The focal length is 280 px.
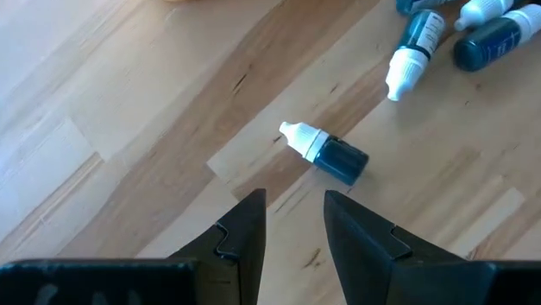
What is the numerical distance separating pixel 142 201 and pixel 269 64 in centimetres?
11.2

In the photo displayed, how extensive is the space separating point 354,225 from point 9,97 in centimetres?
23.7

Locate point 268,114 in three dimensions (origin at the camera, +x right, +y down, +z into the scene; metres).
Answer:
(-0.001, -0.022, 0.165)

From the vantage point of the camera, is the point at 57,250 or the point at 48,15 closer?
the point at 57,250

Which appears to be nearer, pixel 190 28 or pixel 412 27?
pixel 412 27

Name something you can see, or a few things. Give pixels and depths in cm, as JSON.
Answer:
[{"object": "white cap", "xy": [304, 139], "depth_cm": 14.7}]

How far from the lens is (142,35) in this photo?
183mm

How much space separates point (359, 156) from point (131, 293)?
0.124m

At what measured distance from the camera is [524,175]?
5.62 inches

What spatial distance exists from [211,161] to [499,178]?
15.7 centimetres

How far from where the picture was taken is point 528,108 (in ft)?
0.481

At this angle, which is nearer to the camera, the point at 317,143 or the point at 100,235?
the point at 317,143

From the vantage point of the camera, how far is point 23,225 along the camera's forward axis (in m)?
0.175

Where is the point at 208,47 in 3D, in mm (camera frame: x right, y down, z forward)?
(-39, -65, 175)

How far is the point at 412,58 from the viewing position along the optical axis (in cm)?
14.2

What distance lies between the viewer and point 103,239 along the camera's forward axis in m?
0.167

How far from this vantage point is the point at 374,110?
15.7 cm

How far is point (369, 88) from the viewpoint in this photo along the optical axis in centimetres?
15.9
